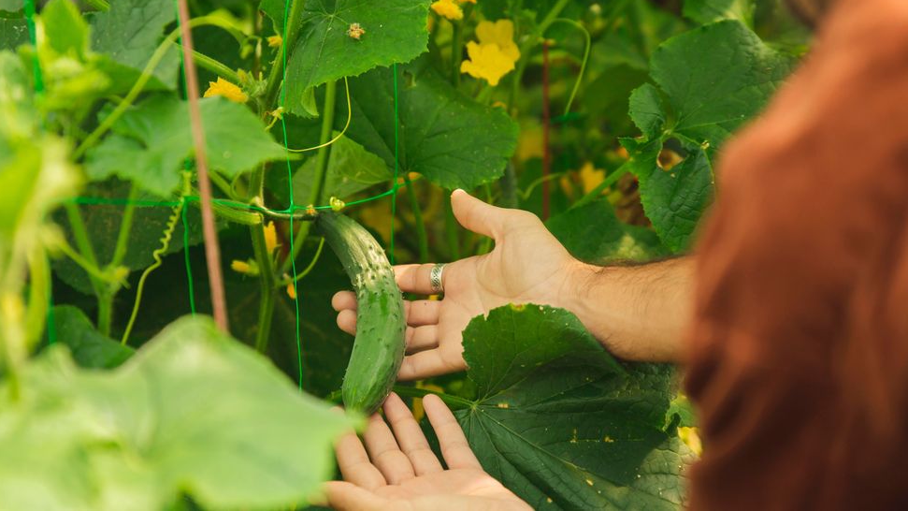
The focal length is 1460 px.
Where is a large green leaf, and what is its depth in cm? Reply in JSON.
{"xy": [697, 118], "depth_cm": 122.3}
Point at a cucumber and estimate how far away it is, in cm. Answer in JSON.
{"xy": [369, 317], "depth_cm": 112.7}
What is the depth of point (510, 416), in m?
1.120
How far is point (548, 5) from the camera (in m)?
1.399
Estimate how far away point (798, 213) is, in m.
0.765
